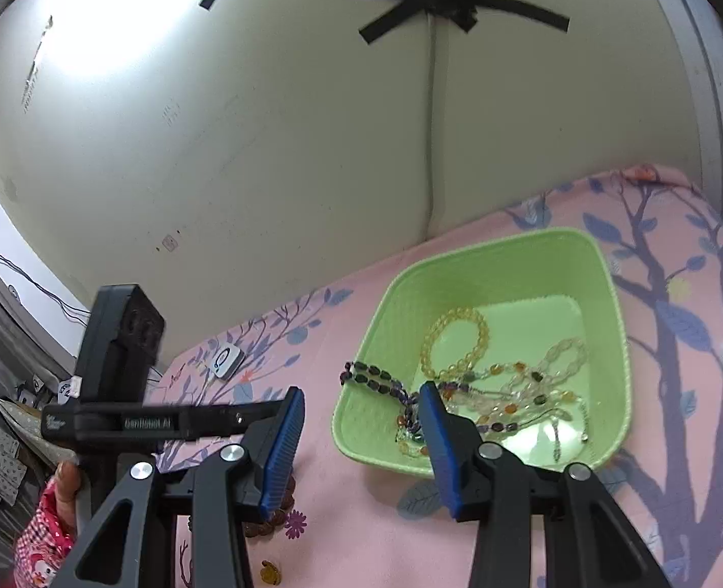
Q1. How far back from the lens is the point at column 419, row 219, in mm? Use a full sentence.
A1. The camera sees the point at column 419, row 219 at a depth of 354 millimetres.

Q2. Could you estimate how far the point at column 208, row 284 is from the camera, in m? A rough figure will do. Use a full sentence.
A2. In camera coordinates, the point at column 208, row 284 has a depth of 0.50 metres.

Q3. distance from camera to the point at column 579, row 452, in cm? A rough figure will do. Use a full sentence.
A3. In this image, the depth of the point at column 579, row 452 is roughly 12 centimetres.

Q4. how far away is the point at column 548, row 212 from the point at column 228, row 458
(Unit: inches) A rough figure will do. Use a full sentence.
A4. A string stretched from the point at column 228, row 458 to the point at column 548, row 212 would measure 14 inches.

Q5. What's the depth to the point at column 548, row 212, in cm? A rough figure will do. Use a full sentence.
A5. The point at column 548, row 212 is at a depth of 28 centimetres.

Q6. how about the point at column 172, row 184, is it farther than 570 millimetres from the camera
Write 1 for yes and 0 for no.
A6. 0

